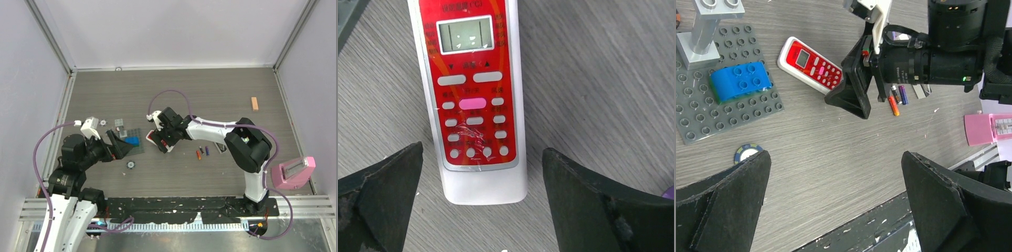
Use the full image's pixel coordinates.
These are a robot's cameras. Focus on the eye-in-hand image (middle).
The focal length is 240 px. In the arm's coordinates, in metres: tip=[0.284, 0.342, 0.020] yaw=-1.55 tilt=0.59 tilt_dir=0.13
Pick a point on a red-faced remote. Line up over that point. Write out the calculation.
Red-faced remote: at (471, 95)
Spot straight below the gripper: (481, 150)
Offset right in the picture ≈ -0.004 m
Offset up in the picture ≈ 0.036 m
Picture right, in the arm's axes = (cos(yaw), sin(yaw)) = (cos(-1.55), sin(-1.55)) = (0.021, -1.000)
Picture up, in the arm's axes = (-sin(yaw), cos(yaw)) = (1.000, 0.021)
Move = offset right × picture right + offset up × picture up = -0.004 × (0.021, -1.000) + 0.036 × (1.000, 0.021) = (0.036, 0.005) m
Goal = tip + move = (0.284, 0.342) + (0.036, 0.005) = (0.320, 0.347) m
Distance to move = √(0.036² + 0.005²) = 0.036 m
Lined up before the move (within 0.02 m)? 0.036 ≥ 0.02, so no
